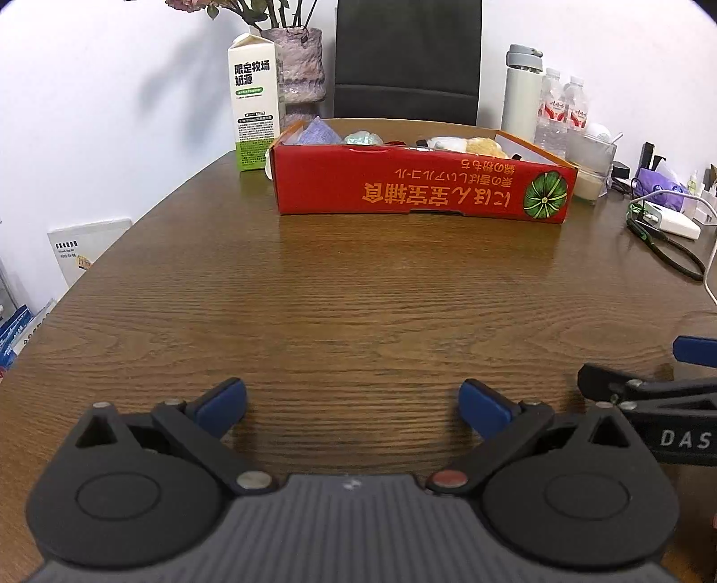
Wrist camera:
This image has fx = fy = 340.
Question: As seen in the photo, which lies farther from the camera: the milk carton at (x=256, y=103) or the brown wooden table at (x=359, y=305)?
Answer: the milk carton

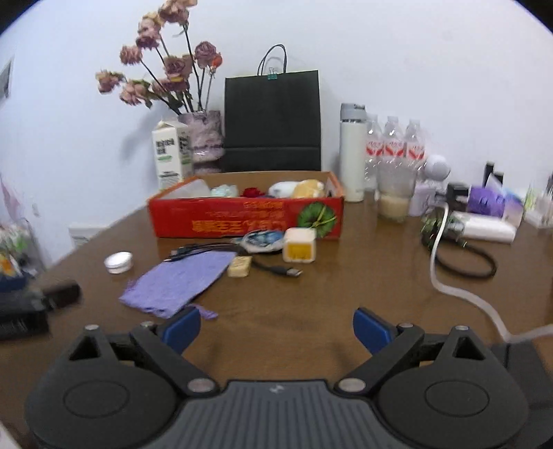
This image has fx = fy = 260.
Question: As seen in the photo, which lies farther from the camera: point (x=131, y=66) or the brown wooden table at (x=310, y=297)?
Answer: point (x=131, y=66)

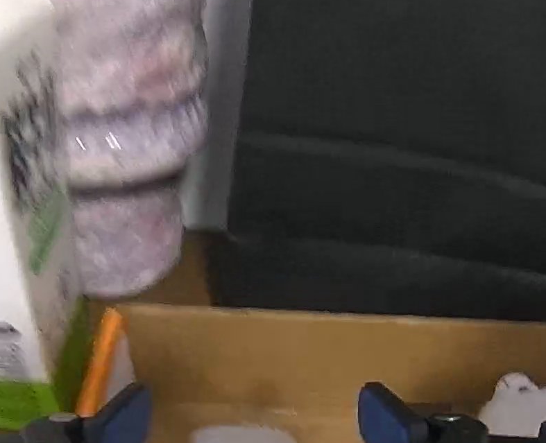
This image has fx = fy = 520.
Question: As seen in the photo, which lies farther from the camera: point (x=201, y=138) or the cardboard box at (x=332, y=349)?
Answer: point (x=201, y=138)

